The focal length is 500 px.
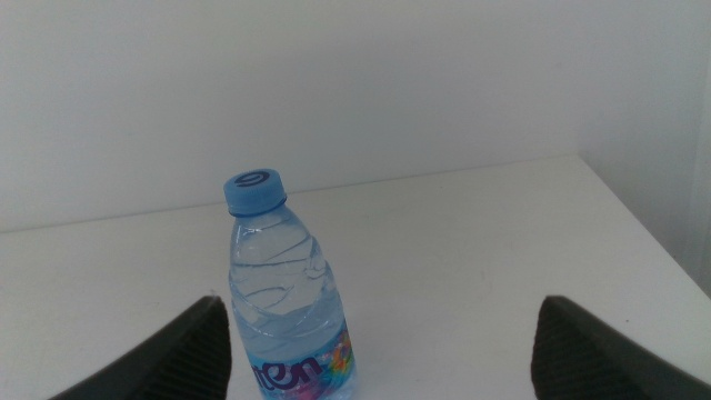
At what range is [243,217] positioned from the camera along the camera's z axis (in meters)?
0.270

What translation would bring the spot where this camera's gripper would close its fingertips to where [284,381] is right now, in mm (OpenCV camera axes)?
(-48, 76, 178)

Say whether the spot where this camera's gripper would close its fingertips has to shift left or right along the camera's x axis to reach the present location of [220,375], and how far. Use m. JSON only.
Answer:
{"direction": "left", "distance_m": 0.036}

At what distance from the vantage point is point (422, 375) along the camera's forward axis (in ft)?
1.148

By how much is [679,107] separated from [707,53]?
66 mm

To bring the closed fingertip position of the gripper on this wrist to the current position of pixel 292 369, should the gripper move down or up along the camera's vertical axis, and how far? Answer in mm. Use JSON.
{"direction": "down", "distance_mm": 67}

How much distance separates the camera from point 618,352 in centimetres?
8.8

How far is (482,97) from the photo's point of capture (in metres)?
0.620

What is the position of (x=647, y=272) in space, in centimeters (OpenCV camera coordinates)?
(24.2, 6.1, 42.1)

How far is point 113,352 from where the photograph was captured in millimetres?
422

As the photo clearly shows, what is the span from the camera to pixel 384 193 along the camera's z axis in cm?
62.5

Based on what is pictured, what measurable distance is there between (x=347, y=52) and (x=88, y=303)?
0.389 m

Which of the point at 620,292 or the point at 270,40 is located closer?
the point at 620,292

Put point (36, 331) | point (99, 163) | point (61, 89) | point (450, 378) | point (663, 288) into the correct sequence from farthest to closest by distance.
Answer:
1. point (99, 163)
2. point (61, 89)
3. point (36, 331)
4. point (663, 288)
5. point (450, 378)

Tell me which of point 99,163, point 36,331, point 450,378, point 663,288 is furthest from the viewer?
point 99,163

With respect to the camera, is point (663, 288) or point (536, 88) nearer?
point (663, 288)

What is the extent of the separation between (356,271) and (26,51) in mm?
490

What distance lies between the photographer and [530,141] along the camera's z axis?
0.644m

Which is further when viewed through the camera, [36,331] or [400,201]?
[400,201]

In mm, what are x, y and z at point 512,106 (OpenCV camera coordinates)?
(194, -115, 624)

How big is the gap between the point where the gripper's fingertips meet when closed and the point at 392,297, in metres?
0.320

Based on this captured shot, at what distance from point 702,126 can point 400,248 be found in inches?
16.83

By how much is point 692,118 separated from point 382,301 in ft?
1.563

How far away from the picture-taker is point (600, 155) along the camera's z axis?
650 millimetres

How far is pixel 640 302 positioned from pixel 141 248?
51.5cm

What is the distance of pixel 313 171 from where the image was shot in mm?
674

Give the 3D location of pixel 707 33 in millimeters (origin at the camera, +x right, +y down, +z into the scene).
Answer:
(403, -190, 576)
